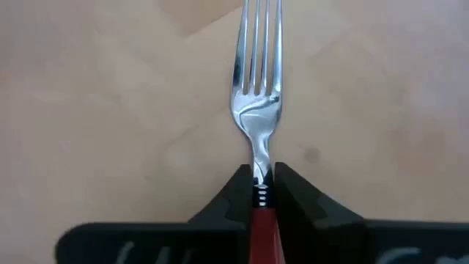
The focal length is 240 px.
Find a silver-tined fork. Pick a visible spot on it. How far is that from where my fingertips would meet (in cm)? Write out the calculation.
Where the fingertips would meet: pixel (258, 173), depth ≈ 10.9 cm
Silver-tined fork: pixel (256, 108), depth ≈ 11.6 cm
Forward = object depth − fingertip depth = 11.6 − 10.9 = 0.7 cm
Right of the fingertips ≈ 0.0 cm
Down from the fingertips ≈ -3.1 cm
Straight-line distance = √(forward² + right² + down²) = √(0.7² + 0.0² + (-3.1)²) = 3.2 cm
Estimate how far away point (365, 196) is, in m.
0.115
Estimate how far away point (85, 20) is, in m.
0.123
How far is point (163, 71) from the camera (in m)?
0.120
